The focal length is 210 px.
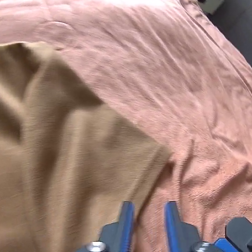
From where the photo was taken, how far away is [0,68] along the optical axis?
19.0 cm

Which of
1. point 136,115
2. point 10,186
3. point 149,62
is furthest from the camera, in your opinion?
point 149,62

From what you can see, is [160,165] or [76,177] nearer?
[76,177]

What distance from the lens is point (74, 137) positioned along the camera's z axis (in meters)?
0.187

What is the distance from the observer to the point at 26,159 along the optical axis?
16.0cm

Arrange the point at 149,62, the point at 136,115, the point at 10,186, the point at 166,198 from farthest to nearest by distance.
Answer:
the point at 149,62 > the point at 136,115 > the point at 166,198 > the point at 10,186

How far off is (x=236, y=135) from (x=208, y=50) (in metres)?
0.171

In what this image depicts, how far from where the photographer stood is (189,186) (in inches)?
8.17

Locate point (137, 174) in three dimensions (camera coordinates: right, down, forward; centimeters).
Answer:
(1.0, 4.5, 19.1)

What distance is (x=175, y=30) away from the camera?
327 millimetres

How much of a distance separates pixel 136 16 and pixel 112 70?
0.432 feet

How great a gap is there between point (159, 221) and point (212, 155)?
11.8 centimetres

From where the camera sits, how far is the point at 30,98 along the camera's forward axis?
0.617ft

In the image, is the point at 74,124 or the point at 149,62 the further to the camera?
the point at 149,62

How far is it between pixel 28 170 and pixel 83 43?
6.95 inches

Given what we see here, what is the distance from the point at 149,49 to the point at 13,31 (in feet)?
0.637

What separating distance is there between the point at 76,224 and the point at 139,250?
0.192 feet

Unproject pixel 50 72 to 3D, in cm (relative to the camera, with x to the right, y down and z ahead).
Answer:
(-8.2, -5.8, 20.7)

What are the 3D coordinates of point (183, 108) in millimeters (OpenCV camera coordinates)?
(77, -25, 269)

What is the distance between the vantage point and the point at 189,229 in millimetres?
87

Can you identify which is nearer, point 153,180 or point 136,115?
point 153,180

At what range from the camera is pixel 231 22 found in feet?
3.823

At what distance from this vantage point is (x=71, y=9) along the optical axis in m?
0.275
